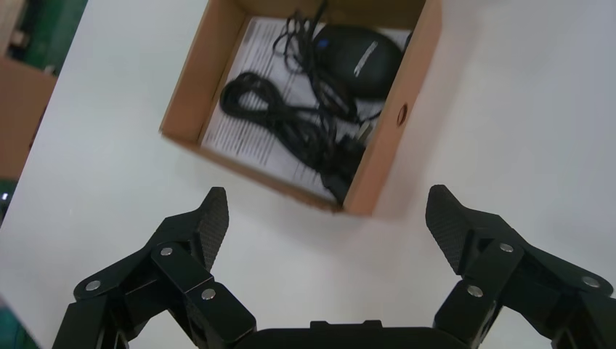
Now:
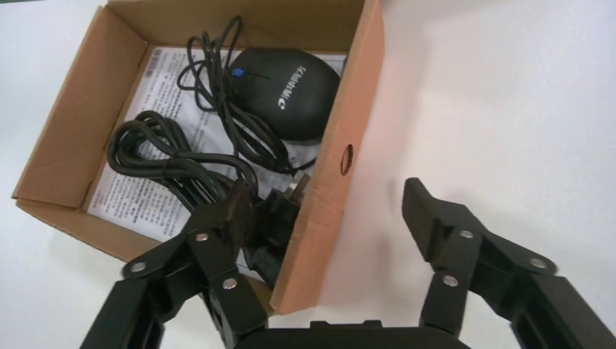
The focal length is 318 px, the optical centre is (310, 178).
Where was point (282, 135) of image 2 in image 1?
[354, 94]
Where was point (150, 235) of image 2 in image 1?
[248, 165]
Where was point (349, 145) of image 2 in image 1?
[405, 104]
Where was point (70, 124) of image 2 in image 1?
[193, 79]
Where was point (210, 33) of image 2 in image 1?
[301, 11]
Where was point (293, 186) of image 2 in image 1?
[359, 133]
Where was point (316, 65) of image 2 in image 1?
[385, 41]
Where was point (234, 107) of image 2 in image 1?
[321, 72]
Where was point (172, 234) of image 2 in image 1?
[265, 165]
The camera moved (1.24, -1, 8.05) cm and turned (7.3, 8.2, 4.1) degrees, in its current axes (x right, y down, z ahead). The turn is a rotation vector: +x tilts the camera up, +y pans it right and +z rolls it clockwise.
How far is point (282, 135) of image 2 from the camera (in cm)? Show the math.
Same point in image 1: (354, 94)
Lens distortion: small
Without the rotation = (354, 94) rotated by (-7.3, -8.2, -4.1) degrees = (303, 135)
Disparity in x = 303 − 282 = 21 px
Pixels from centre = 303 − 310 = -7 px
Depth = (focal length × move right − pixels from centre × move ahead) / disparity = (318 × 1.24 − (-7) × 8.05) / 21 = (394.32 − (-56.35)) / 21 = 450.67 / 21 = 21.5 cm
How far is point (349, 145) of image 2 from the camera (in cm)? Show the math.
Same point in image 1: (405, 104)
Lens distortion: small
Without the rotation = (405, 104) rotated by (-7.3, -8.2, -4.1) degrees = (352, 143)
Disparity in x = 352 − 349 = 3 px, too small to triangulate
Depth ≈ 18.9 cm
